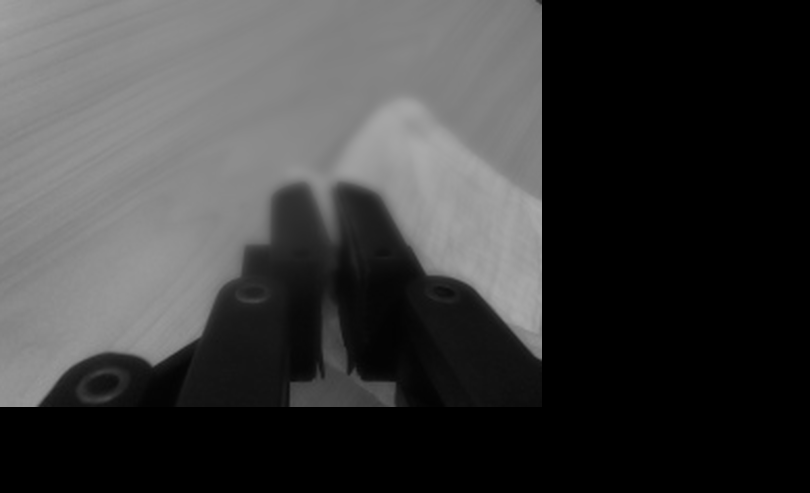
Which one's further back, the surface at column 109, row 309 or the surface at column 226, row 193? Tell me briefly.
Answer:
Probably the surface at column 226, row 193.
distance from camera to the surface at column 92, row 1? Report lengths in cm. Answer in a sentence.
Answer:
The surface at column 92, row 1 sits about 25.0 cm away.
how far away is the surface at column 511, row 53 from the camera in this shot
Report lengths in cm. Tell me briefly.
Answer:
37.6 cm from the camera.
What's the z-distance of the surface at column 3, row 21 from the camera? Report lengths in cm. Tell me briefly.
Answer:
Close to 22.4 cm.
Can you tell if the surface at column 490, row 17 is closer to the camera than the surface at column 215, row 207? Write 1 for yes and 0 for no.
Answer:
0
